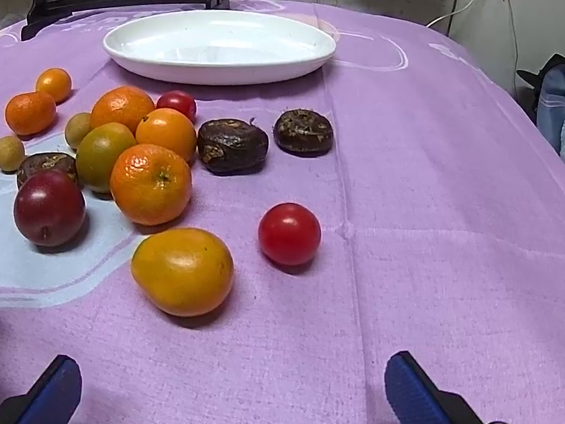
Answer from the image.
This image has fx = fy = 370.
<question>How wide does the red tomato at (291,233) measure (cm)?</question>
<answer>approx. 2.9 cm</answer>
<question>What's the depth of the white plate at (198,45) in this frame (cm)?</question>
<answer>approx. 39.1 cm</answer>
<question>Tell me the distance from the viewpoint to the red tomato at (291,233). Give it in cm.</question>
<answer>approx. 16.1 cm</answer>
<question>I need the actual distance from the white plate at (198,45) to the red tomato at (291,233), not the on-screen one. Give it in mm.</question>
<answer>approx. 341 mm</answer>
